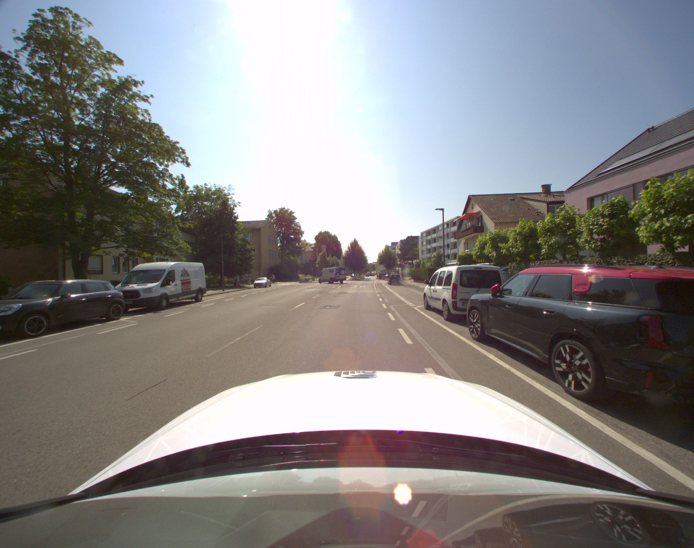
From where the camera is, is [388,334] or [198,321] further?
[198,321]

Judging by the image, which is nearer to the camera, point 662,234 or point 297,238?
point 662,234

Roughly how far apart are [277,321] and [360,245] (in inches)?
2191

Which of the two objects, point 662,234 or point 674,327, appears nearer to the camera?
point 674,327

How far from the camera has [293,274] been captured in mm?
64752

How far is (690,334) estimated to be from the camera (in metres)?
2.42

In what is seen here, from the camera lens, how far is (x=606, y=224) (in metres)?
8.20

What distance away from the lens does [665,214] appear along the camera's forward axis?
645 cm

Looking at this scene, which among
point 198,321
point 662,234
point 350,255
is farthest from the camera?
point 350,255

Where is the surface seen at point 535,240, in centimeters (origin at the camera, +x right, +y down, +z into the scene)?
(870, -151, 1228)

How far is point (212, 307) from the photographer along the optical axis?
42.8 ft

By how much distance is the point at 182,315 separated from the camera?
10.3 m

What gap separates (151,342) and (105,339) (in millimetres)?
1730

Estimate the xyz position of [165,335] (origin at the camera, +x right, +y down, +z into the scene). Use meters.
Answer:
(-4.96, 1.65, 6.90)

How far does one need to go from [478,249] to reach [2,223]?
29705 mm

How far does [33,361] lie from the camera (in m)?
4.94

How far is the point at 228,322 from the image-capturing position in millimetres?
8489

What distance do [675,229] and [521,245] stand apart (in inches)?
246

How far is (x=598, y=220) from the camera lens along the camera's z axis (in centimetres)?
841

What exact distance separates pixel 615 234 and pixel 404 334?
758 cm

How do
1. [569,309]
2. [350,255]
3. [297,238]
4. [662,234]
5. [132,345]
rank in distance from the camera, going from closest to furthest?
[569,309]
[132,345]
[662,234]
[350,255]
[297,238]

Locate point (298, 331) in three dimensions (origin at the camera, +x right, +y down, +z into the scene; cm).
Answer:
(-144, 156, 700)

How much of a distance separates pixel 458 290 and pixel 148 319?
11.1m
